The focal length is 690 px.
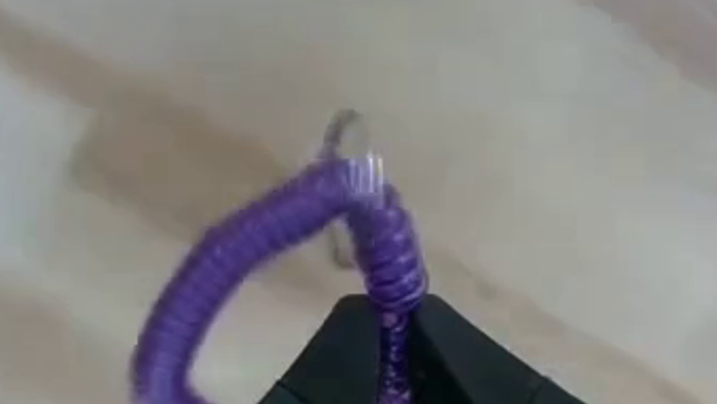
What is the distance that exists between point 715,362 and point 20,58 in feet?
0.513

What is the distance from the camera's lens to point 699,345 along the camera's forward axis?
14.5cm

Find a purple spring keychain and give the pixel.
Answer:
[240,286]

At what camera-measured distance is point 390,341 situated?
99 mm

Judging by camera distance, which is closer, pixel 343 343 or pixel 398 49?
pixel 343 343

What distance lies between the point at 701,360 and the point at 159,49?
0.129 meters

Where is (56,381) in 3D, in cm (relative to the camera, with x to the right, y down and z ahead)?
(-7.0, 4.2, 15.5)

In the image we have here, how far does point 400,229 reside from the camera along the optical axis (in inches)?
3.85

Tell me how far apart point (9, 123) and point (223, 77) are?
0.046 m

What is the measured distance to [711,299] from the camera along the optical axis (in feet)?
0.467

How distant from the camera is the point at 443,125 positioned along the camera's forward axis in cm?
13.4

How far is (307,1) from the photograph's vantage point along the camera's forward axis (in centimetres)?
12.8

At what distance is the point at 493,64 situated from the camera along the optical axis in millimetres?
130

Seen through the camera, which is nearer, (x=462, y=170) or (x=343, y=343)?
(x=343, y=343)

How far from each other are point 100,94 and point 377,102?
2.16 inches

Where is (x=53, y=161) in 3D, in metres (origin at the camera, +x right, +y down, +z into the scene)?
(-0.063, -0.008, 0.139)

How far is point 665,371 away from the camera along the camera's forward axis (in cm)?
14.8
